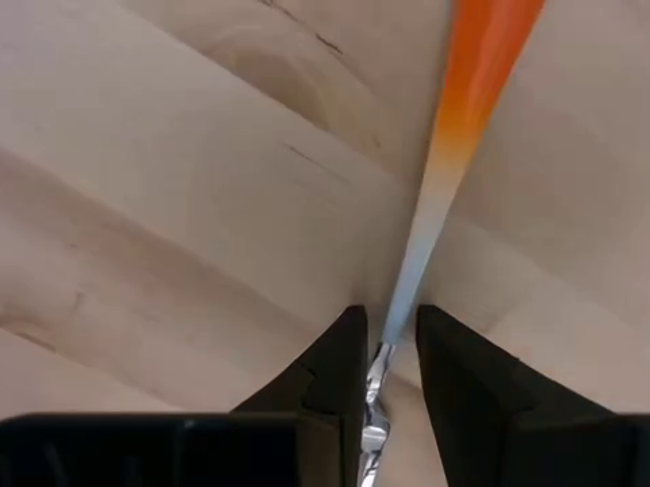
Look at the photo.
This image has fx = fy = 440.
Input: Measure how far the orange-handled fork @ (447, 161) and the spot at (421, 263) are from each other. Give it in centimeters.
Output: 2.2
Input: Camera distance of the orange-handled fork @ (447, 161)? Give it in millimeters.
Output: 81
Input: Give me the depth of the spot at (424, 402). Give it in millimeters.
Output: 107
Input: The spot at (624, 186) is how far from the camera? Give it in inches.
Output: 3.1
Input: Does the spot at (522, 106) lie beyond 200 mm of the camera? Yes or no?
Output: No
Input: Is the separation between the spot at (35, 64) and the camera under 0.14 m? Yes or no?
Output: Yes
